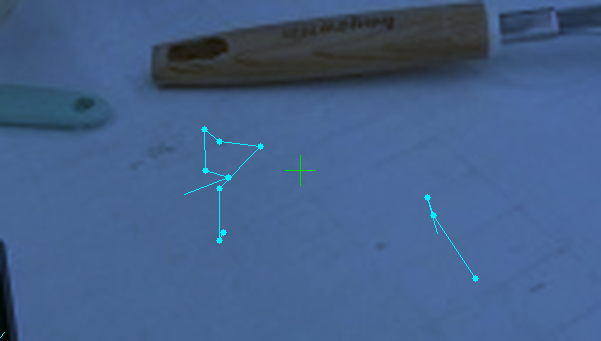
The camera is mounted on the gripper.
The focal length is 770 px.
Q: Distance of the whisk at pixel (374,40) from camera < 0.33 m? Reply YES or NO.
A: YES.
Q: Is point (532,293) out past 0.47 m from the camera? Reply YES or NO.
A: NO.
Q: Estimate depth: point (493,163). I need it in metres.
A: About 0.243 m.
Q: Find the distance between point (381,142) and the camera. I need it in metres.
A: About 0.254 m.
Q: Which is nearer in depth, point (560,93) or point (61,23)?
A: Point (560,93).
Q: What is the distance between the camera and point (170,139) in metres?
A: About 0.260 m.
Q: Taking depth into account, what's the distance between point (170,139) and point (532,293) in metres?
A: About 0.128 m.
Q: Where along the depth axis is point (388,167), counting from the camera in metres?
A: About 0.245 m.
